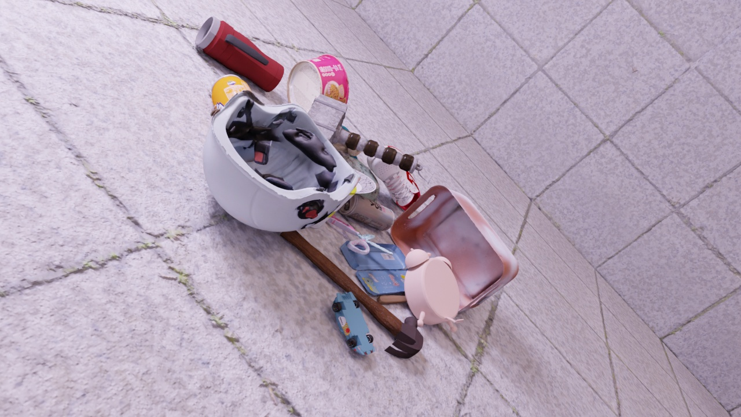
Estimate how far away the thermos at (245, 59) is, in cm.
123.2
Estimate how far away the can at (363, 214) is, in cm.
118.3
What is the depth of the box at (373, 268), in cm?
109.3
